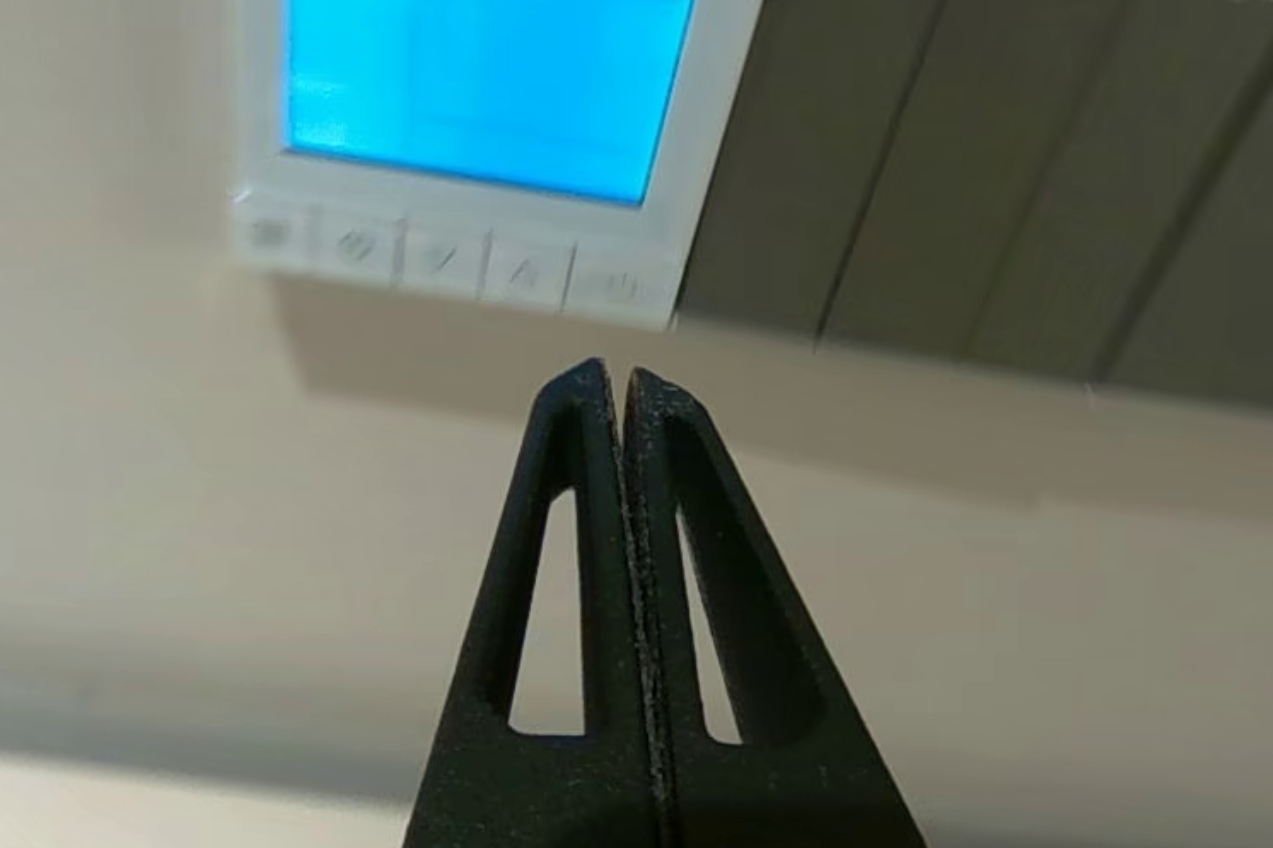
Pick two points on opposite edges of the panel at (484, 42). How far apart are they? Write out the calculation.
True size: about 8.6 cm
Edge pixels: (228, 4), (740, 81)
Size in pixels = sqrt((740 - 228)^2 + (81 - 4)^2) = 518 px
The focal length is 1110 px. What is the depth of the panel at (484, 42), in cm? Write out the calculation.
Distance from the camera = focal length * true size / size in pixels = 1110 * 8.6 / 518 = 18.4 cm
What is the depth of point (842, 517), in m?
0.27
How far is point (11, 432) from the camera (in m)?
0.27
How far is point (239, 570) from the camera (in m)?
0.30
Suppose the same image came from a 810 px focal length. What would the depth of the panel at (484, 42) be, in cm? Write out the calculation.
Distance from the camera = focal length * true size / size in pixels = 810 * 8.6 / 518 = 13.4 cm
